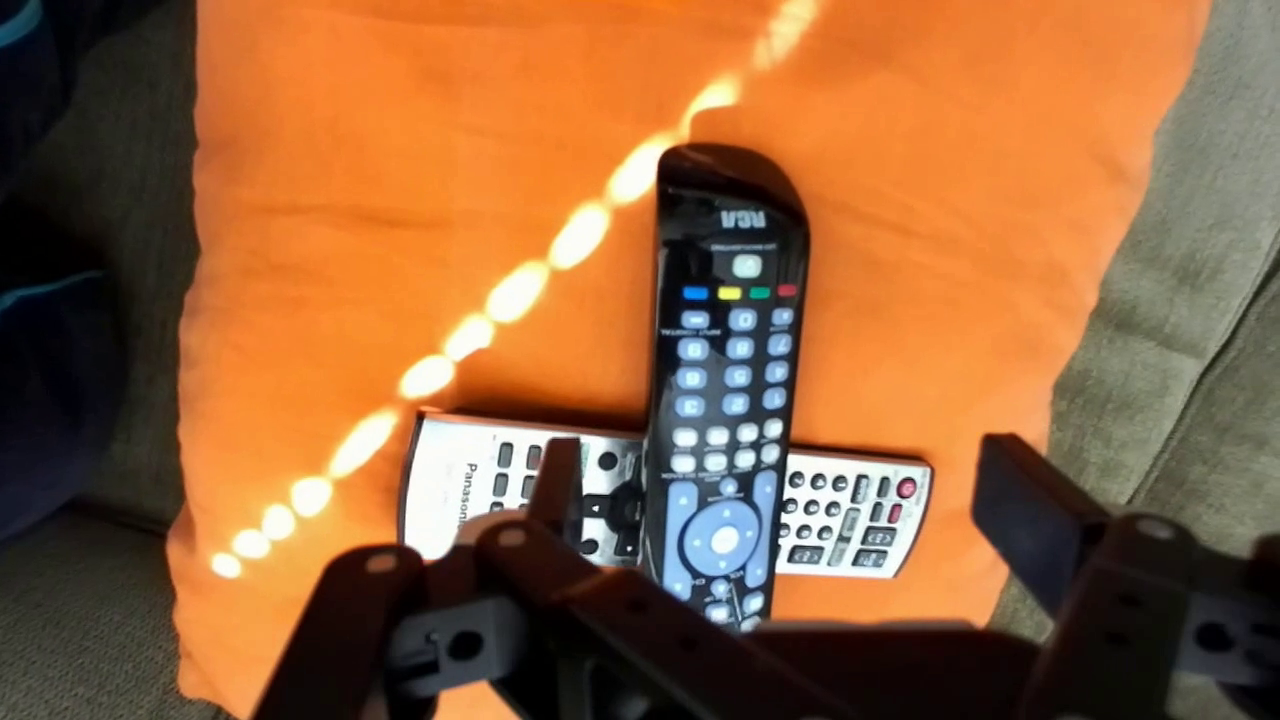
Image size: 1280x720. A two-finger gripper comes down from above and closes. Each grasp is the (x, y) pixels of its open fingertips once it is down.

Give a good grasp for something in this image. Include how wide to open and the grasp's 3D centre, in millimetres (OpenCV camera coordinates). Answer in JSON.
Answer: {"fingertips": [[601, 362], [808, 369]], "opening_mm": 63, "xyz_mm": [19, 0, 221]}

